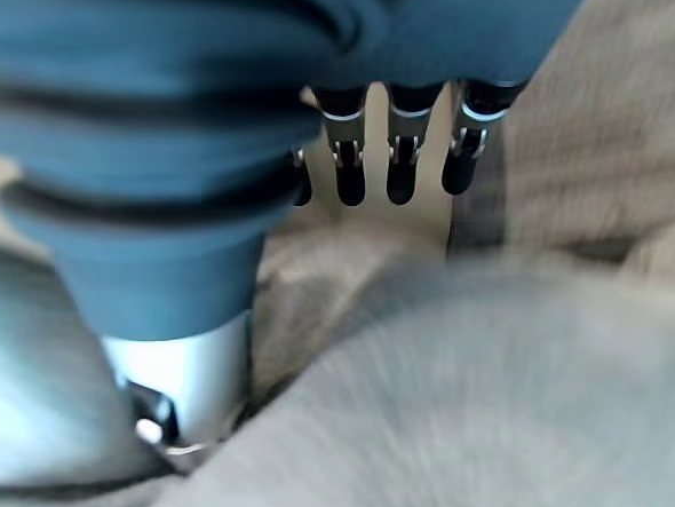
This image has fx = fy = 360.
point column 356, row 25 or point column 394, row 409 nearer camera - point column 356, row 25
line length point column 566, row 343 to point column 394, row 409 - 47 mm
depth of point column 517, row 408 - 73 mm
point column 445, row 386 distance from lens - 78 mm
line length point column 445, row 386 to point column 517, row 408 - 14 mm
